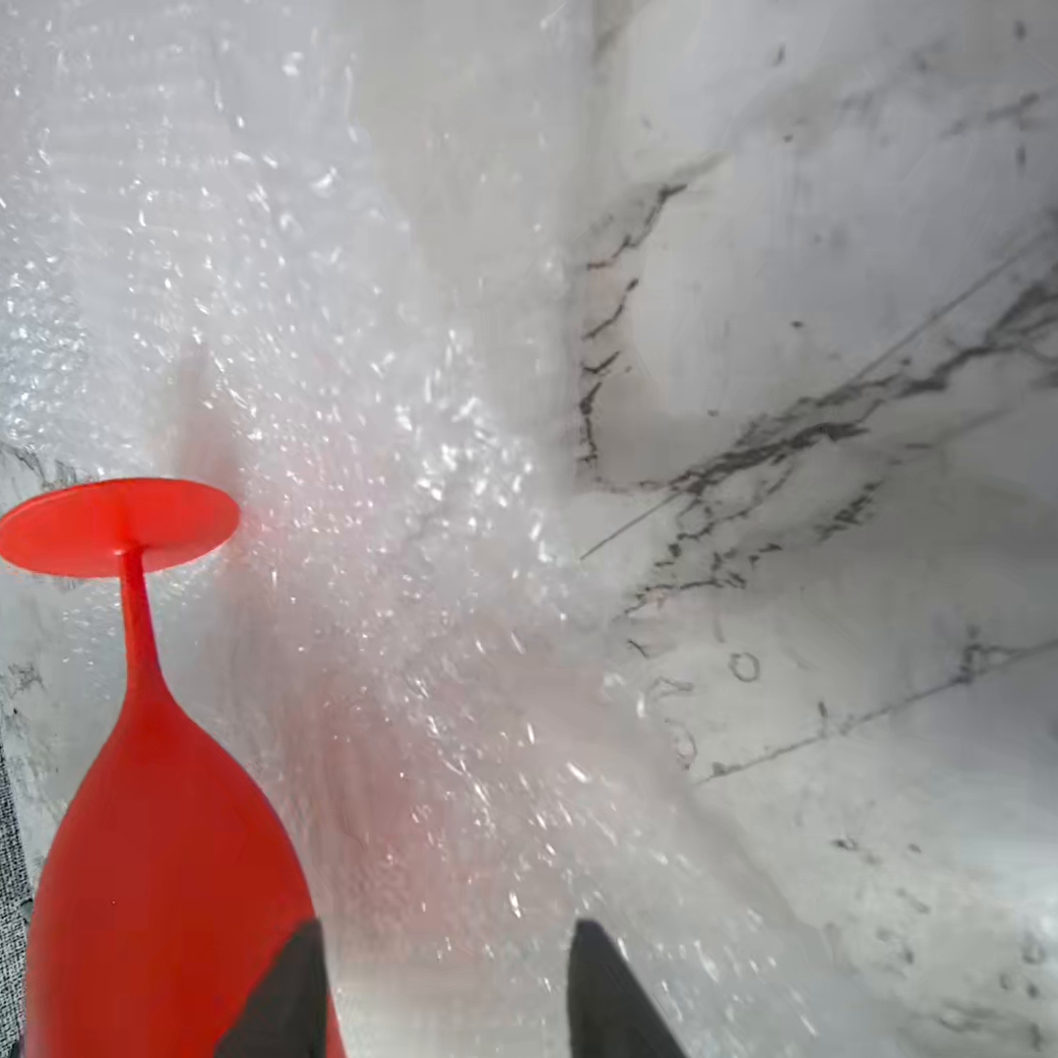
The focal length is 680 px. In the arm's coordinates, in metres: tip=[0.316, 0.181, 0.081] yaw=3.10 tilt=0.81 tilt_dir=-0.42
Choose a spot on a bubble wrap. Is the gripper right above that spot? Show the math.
Bubble wrap: pixel (233, 196)
Where the gripper would land: (688, 789)
Offset right in the image ≈ -0.159 m
Offset up in the image ≈ 0.138 m
Image right, in the arm's axes = (cos(yaw), sin(yaw)) = (cos(3.10), sin(3.10)) = (-0.999, 0.042)
Image up, in the arm's axes = (-sin(yaw), cos(yaw)) = (-0.042, -0.999)
Move = offset right * image right + offset up * image up = -0.159 * (-0.999, 0.042) + 0.138 * (-0.042, -0.999) = (0.153, -0.145) m
Target = tip + move = (0.316, 0.181) + (0.153, -0.145) = (0.469, 0.036) m
Length of the move = sqrt(0.153^2 + (-0.145)^2) = 0.211 m
Lined up (within 0.02 m)? 0.211 >= 0.02, so no
